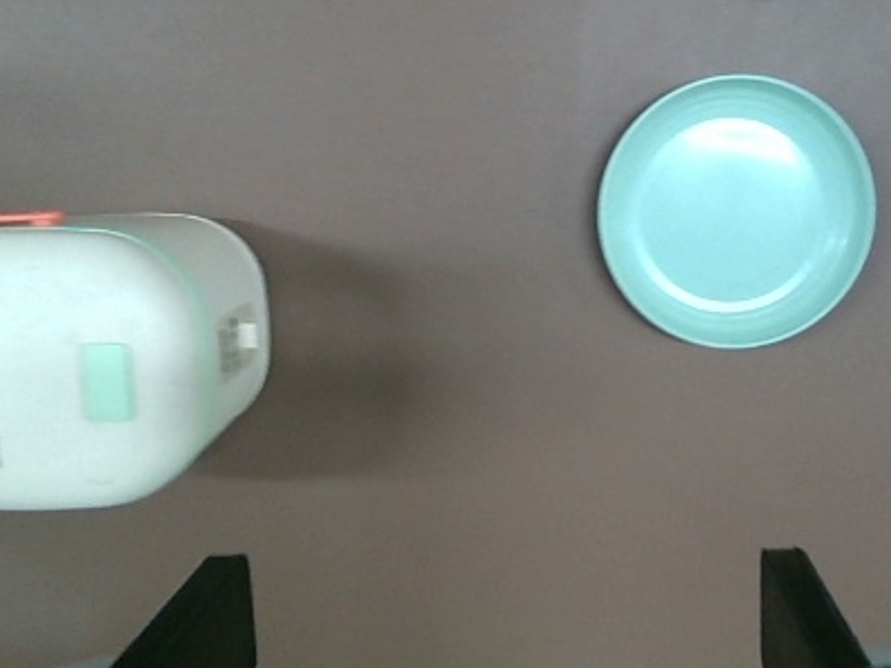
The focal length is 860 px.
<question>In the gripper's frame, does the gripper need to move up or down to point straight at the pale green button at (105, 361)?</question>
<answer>down</answer>
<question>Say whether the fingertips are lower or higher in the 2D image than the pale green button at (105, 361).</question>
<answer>lower</answer>
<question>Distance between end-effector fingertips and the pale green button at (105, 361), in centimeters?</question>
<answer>39.8</answer>
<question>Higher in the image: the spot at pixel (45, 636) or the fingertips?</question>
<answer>the fingertips</answer>
